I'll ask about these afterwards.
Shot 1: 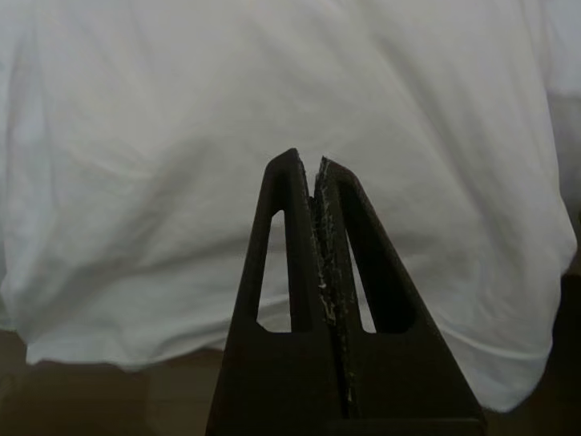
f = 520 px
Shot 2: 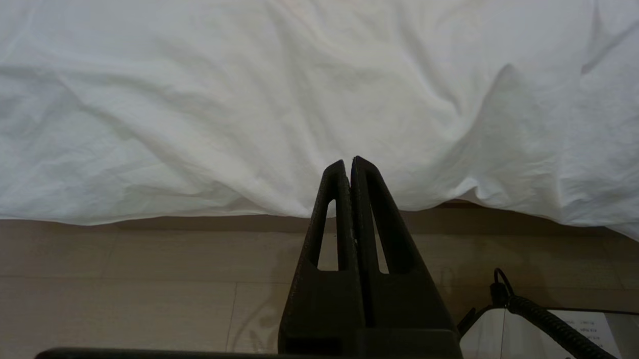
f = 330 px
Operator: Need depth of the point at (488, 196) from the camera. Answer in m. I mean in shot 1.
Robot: 0.324 m
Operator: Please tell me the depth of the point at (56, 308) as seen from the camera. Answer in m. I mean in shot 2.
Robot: 0.760 m
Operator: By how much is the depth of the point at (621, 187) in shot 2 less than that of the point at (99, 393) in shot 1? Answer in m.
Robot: 0.405 m
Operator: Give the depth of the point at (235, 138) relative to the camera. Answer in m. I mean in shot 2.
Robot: 0.358 m
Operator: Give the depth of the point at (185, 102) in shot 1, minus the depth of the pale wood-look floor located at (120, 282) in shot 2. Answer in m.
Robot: -0.488 m
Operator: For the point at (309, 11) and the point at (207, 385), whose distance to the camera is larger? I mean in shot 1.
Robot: the point at (207, 385)
